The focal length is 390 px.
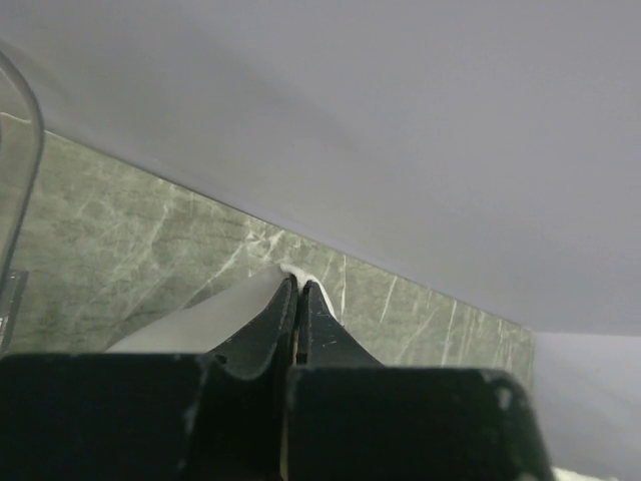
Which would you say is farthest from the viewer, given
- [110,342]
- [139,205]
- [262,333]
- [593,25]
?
[139,205]

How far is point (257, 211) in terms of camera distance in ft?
1.13

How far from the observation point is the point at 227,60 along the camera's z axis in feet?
0.54

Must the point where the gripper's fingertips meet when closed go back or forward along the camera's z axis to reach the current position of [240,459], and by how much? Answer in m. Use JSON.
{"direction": "back", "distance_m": 0.096}

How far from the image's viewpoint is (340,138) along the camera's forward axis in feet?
0.69

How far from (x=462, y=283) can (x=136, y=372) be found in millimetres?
487

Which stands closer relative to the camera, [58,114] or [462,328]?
[58,114]

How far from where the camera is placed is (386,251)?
39.7 centimetres

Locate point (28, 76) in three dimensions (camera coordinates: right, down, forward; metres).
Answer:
(-0.148, -0.085, 0.198)

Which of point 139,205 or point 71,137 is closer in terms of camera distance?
point 71,137

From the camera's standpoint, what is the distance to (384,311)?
45.3 centimetres

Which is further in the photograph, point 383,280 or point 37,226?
point 383,280

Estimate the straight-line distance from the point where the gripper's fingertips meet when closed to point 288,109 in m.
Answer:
0.09

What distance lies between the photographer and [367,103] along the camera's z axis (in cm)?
17.8

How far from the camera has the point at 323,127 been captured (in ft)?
0.66

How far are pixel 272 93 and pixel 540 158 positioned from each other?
138 millimetres

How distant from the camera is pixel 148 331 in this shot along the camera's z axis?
0.27 metres

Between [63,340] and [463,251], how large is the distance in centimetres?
31.8

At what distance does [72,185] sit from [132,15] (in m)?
0.14

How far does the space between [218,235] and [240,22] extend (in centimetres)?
19.5

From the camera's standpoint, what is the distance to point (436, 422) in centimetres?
3.1

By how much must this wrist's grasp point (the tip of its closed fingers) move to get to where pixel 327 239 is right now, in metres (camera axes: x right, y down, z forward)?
(0.014, -0.021, 0.240)

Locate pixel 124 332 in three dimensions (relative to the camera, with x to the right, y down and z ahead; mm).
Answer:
(-130, 60, 260)

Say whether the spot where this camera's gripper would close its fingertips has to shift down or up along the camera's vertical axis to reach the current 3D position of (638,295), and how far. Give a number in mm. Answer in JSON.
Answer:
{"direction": "down", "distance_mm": 39}

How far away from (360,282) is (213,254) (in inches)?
7.00

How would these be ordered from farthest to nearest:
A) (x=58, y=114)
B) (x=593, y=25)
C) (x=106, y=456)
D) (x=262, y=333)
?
(x=58, y=114) → (x=593, y=25) → (x=262, y=333) → (x=106, y=456)

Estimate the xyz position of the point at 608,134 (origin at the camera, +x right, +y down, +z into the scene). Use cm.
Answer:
(12.9, -4.8, 17.3)
